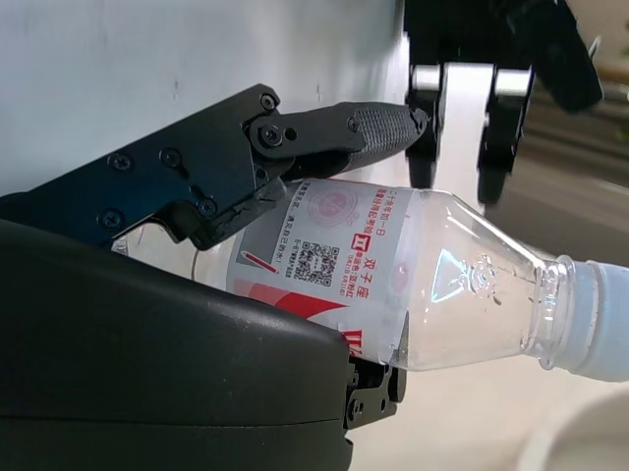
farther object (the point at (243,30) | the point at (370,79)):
the point at (370,79)
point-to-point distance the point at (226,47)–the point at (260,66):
1.9 cm
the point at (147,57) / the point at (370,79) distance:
13.5 cm
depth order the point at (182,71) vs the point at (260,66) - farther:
the point at (260,66)
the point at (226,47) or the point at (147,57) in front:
the point at (147,57)
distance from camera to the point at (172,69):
14.2 cm
